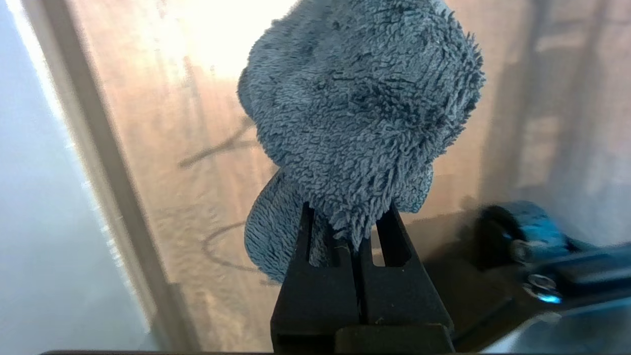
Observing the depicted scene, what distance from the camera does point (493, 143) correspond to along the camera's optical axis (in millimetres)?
539

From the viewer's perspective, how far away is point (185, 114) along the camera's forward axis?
470 millimetres

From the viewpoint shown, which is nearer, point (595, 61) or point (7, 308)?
point (7, 308)

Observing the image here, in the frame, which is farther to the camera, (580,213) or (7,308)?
(580,213)

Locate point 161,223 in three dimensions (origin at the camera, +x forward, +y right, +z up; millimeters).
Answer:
(535, -251, -75)

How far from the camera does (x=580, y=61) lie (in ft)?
1.63

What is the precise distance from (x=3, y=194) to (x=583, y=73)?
748 mm

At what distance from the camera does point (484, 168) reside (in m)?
0.56

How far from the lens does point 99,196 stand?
16.87 inches

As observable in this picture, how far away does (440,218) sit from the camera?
58.8 centimetres

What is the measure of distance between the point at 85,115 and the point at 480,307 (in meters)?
0.54

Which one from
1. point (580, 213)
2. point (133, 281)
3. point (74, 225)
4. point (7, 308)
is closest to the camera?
point (7, 308)

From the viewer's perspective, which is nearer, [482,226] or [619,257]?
[619,257]

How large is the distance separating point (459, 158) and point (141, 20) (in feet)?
1.65

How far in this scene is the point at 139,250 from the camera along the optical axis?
497 mm

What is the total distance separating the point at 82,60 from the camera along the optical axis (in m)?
0.41

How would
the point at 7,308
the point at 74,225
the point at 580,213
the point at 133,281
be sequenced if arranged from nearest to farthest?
the point at 7,308 < the point at 74,225 < the point at 133,281 < the point at 580,213

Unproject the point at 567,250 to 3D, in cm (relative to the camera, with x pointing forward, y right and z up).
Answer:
(45.2, 35.0, -10.2)

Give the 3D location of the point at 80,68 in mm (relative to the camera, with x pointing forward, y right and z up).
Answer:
(406, -290, 135)

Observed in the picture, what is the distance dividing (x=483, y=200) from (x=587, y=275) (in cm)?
22.3

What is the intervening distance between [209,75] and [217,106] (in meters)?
0.04

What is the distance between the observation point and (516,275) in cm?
39.4

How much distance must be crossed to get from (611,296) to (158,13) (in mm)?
623
